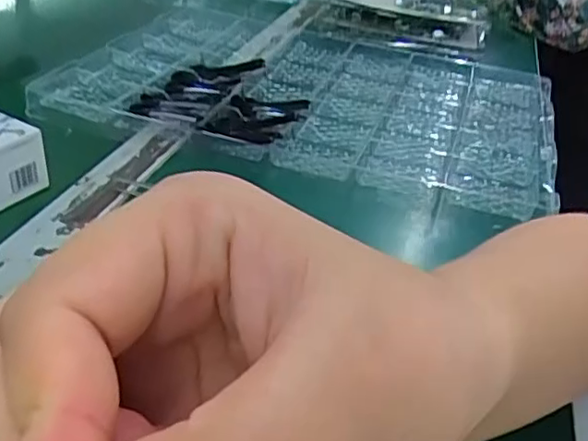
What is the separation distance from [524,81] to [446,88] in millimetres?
89

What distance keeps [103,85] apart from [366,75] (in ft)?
0.89

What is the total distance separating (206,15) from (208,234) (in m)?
0.69

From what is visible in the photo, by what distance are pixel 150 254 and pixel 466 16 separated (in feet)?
2.38

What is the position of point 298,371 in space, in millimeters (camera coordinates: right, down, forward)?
(1, 24, 102)

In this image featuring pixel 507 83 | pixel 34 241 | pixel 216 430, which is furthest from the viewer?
pixel 507 83

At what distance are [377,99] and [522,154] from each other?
0.16 m

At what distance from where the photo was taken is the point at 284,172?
0.49 m

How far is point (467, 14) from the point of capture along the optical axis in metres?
0.75

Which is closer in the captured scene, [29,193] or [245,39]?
[29,193]

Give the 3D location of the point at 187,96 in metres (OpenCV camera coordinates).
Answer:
(-0.093, -0.109, 0.554)

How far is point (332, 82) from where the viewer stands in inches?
25.12

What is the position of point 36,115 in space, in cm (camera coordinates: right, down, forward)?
(-21.6, -8.9, 53.5)

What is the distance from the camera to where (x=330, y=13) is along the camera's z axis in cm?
76.1

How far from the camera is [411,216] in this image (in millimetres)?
471

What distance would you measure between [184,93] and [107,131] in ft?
0.26

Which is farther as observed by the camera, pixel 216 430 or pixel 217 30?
pixel 217 30

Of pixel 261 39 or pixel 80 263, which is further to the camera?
pixel 261 39

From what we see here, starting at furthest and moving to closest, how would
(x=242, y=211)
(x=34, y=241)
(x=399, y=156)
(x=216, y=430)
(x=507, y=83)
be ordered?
(x=507, y=83), (x=399, y=156), (x=34, y=241), (x=242, y=211), (x=216, y=430)

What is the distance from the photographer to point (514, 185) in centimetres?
50.0

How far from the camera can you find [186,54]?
66.8 cm

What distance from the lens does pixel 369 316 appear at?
4.59 inches

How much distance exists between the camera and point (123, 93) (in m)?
0.57
